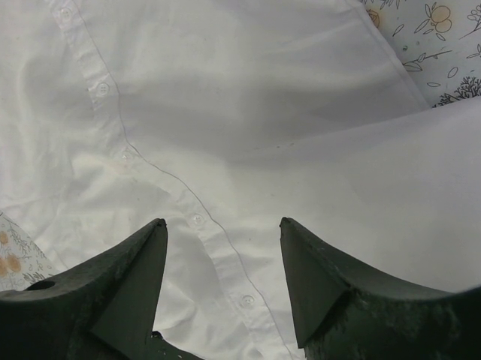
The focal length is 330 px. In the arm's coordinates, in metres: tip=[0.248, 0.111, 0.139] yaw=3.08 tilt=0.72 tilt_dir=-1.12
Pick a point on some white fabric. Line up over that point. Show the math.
White fabric: pixel (196, 112)
Spot straight below the gripper: (288, 167)
Offset right in the picture ~ -0.079 m
Offset up in the picture ~ 0.042 m
Picture right, in the arm's axes = (cos(yaw), sin(yaw)) = (cos(3.08), sin(3.08)) = (-0.998, 0.062)
Picture up, in the arm's axes = (-sin(yaw), cos(yaw)) = (-0.062, -0.998)
Move = offset right * picture right + offset up * picture up = -0.079 * (-0.998, 0.062) + 0.042 * (-0.062, -0.998) = (0.076, -0.047) m
New position = tip + move = (0.248, 0.111) + (0.076, -0.047) = (0.324, 0.064) m
Length of the move = sqrt(0.076**2 + (-0.047)**2) = 0.089 m
Lined up already (within 0.02 m)? 0.089 >= 0.02, so no
